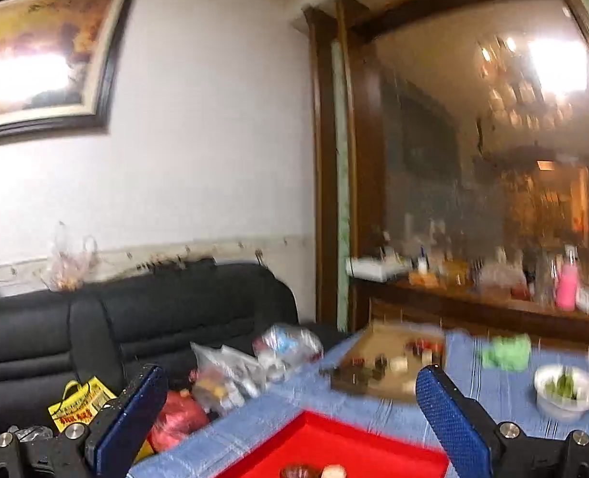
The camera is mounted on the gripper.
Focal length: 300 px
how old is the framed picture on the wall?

Can't tell from the photo.

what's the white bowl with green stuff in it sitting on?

The blue-covered table.

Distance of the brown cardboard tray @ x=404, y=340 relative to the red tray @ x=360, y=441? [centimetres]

40.1

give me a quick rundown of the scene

Indoor room with a blue-covered surface holding a red tray, a brown cardboard tray with small items, a green cloth and a white bowl. A black sofa with plastic bags by it is on the left, under a framed picture on a pale wall. At the back right there's a wooden counter with assorted items in front of a large reflective panel, and the gripper's fingers show at the bottom.

